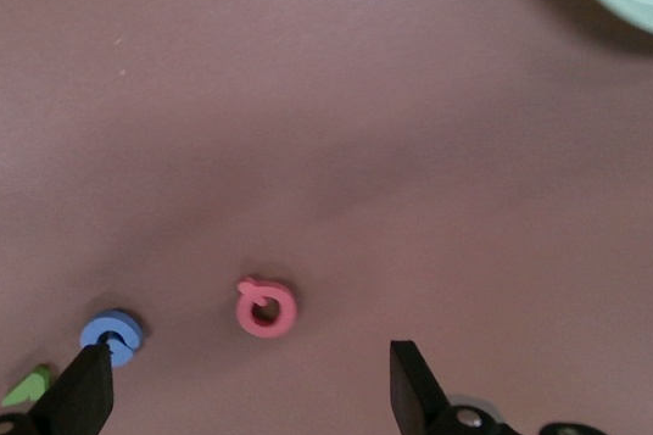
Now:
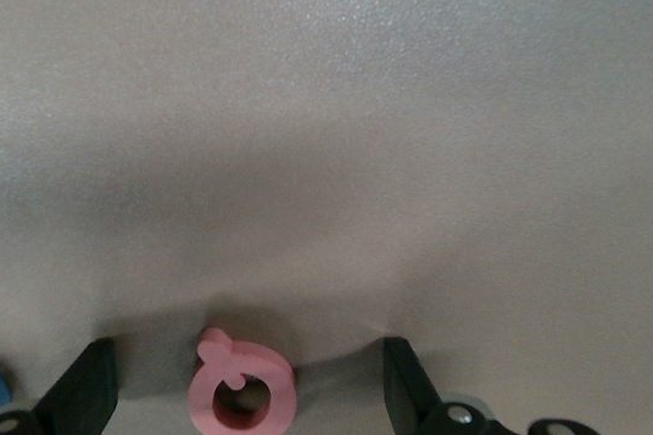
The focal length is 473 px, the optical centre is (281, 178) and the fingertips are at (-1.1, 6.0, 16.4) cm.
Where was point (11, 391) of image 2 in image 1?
[142, 328]
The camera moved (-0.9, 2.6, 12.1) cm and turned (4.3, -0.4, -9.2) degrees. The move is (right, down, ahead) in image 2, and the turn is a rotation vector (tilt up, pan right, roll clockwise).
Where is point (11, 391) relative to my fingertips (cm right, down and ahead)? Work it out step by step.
Match in image 1: (142, 328)
Lens distortion: small
Without the rotation = (142, 328) rotated by (-4.3, 0.4, 9.2) degrees = (117, 343)
Shift in x = 117 - 11 = 106 px
Pixels from centre = 117 - 281 = -164 px
Depth = (focal length × move right - pixels from centre × move ahead) / shift = (473 × (-0.9) - (-164) × 12.1) / 106 = (-425.7 - (-1984.4)) / 106 = 1558.7 / 106 = 14.7 cm
Right of the camera ≈ -8.6 cm
Down from the camera ≈ 6.7 cm
Offset = (right, down, depth) - fingertips = (-8.6, 6.7, 14.7) - (-1.1, 6.0, 16.4) = (-7.5, 0.7, -1.7) cm
Between the fingers? no
